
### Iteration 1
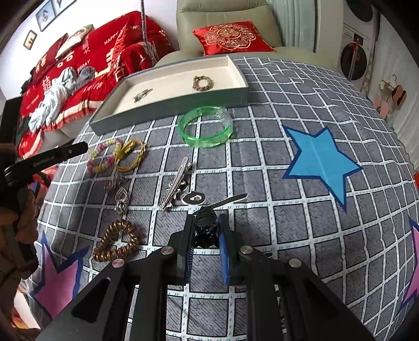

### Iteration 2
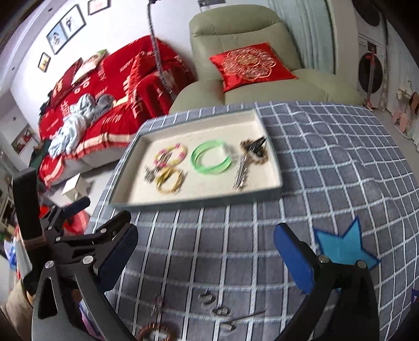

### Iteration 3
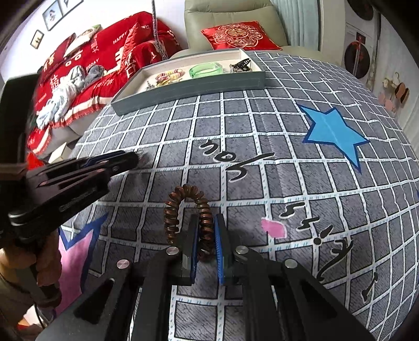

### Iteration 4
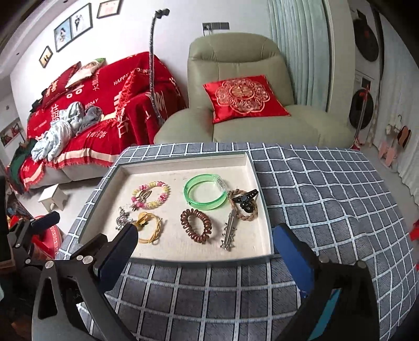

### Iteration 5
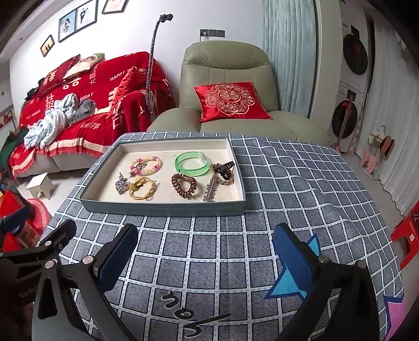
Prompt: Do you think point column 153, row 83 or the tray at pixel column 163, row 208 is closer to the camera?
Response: tray at pixel column 163, row 208

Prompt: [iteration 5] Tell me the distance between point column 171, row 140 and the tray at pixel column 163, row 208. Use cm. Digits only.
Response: 21.4

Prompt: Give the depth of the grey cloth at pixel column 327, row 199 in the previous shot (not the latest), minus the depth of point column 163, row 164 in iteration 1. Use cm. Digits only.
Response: 3.4

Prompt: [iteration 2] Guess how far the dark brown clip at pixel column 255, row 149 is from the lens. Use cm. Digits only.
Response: 26.4

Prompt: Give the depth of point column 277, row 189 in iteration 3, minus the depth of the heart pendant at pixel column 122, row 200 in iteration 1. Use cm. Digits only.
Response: -3.3

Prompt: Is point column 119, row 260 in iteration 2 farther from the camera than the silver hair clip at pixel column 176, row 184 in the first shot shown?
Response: No

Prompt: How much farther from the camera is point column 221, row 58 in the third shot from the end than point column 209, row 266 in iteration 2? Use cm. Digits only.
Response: 16.5

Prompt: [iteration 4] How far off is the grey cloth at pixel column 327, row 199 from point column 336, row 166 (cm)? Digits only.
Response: 14.1

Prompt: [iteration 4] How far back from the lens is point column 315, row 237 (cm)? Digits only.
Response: 19.2

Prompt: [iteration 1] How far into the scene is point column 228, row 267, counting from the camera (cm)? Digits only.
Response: 6.5

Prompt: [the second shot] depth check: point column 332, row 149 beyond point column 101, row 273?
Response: Yes

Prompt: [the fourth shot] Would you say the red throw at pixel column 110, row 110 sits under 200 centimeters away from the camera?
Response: Yes

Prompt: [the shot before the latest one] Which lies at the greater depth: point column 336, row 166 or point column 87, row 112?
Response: point column 87, row 112

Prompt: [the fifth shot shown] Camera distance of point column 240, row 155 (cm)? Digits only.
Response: 38.9

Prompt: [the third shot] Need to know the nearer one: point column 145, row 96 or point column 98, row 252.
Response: point column 98, row 252

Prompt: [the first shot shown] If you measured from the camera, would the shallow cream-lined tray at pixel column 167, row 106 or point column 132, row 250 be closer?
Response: point column 132, row 250

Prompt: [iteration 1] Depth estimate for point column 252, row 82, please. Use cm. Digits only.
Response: 27.9

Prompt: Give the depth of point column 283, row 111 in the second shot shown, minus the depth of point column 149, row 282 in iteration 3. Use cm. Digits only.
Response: 28.4

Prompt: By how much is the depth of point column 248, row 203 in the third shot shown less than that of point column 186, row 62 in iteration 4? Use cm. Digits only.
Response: 111.8

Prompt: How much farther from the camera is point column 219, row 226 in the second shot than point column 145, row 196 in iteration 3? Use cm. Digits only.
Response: 5.6

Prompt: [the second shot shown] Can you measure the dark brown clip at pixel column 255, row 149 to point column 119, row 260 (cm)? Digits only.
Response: 25.2

